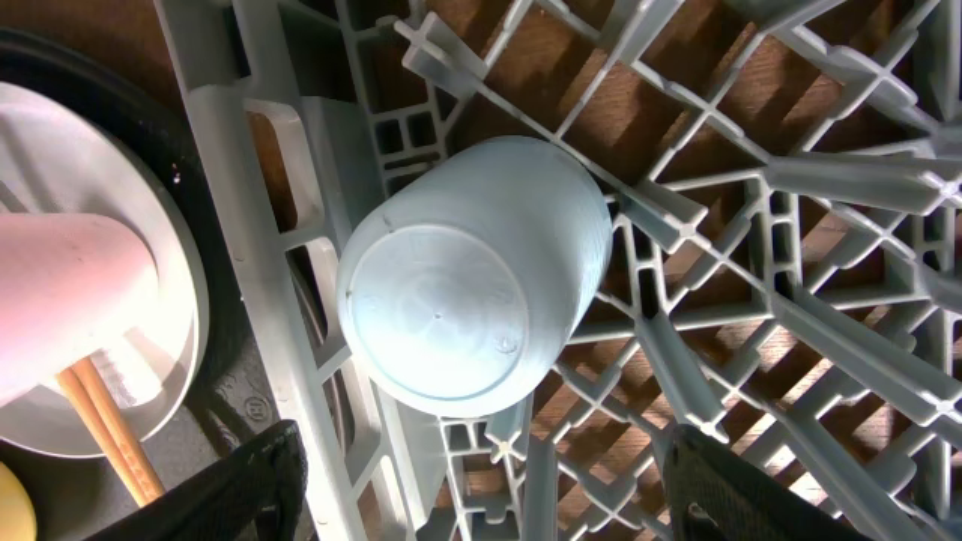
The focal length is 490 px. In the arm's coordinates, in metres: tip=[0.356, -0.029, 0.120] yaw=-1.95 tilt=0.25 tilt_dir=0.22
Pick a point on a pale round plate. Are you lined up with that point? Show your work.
Pale round plate: pixel (71, 172)
Going straight down, the gripper lands at: (488, 399)
Gap right in the picture ≈ -0.215 m
Gap up in the picture ≈ 0.049 m
Picture right, in the arm's axes = (cos(yaw), sin(yaw)) = (cos(-1.95), sin(-1.95)) = (-0.370, -0.929)
Picture up, in the arm's axes = (-sin(yaw), cos(yaw)) = (0.929, -0.370)
Move = gap right · picture right + gap up · picture up = -0.215 · (-0.370, -0.929) + 0.049 · (0.929, -0.370) = (0.125, 0.182) m
New position = tip + move = (0.356, -0.029) + (0.125, 0.182) = (0.481, 0.153) m
Length of the move = √(0.125² + 0.182²) = 0.221 m
Lined up (within 0.02 m)? 0.221 ≥ 0.02, so no
